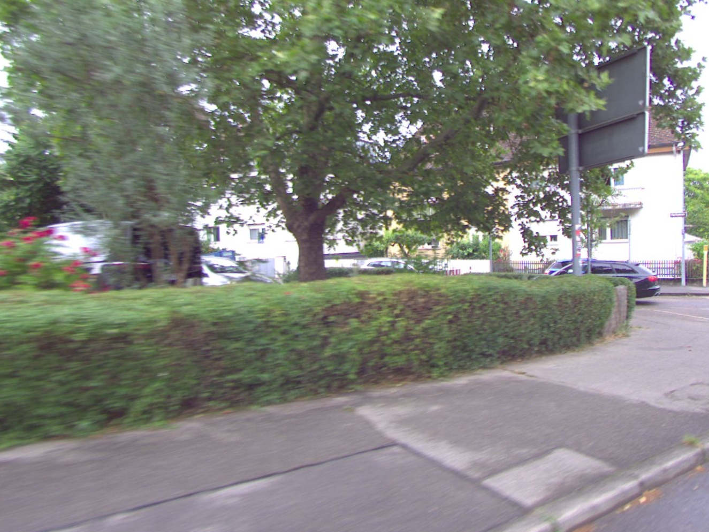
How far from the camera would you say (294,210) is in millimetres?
11888

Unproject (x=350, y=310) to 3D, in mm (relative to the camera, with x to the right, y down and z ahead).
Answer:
(-35, 423, 5314)

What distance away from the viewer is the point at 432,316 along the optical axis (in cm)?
579

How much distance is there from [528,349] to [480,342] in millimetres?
1225

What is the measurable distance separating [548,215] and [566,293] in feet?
22.4

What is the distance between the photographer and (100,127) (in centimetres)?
549

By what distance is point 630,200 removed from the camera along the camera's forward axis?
26.9 metres

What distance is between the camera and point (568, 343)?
797 cm

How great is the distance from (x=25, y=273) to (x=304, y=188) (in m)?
5.55

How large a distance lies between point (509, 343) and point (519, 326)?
0.26 m

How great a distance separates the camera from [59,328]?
384cm

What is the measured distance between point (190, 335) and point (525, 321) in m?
4.33

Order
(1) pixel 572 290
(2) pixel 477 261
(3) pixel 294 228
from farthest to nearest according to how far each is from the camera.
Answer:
(2) pixel 477 261 → (3) pixel 294 228 → (1) pixel 572 290

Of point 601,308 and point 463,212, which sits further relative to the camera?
point 463,212

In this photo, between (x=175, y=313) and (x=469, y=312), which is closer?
(x=175, y=313)

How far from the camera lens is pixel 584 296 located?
7625mm

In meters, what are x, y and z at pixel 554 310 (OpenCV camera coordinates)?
(2.75, 0.59, 7.20)

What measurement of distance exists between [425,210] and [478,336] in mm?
9444

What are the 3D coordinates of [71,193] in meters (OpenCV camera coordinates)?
(-3.24, -0.80, 6.23)

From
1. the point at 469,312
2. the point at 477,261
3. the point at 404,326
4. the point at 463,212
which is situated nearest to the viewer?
the point at 404,326

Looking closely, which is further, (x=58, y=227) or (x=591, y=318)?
(x=591, y=318)

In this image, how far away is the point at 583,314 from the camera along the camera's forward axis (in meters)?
7.83

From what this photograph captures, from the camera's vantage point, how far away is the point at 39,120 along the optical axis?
18.7 ft
